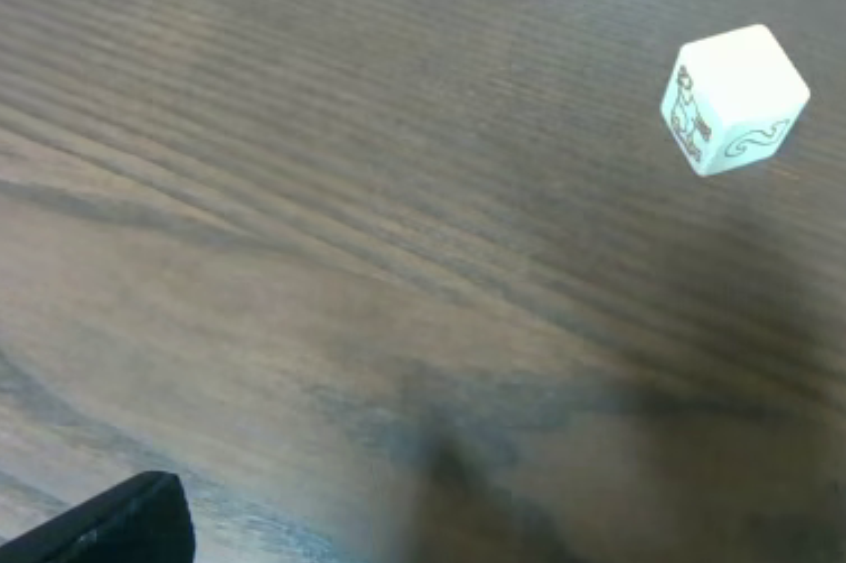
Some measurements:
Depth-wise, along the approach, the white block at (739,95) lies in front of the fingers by 5.4 inches.
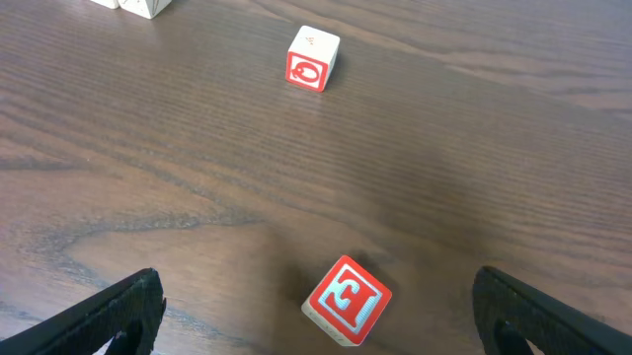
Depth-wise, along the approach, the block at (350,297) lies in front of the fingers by 1.6 inches.
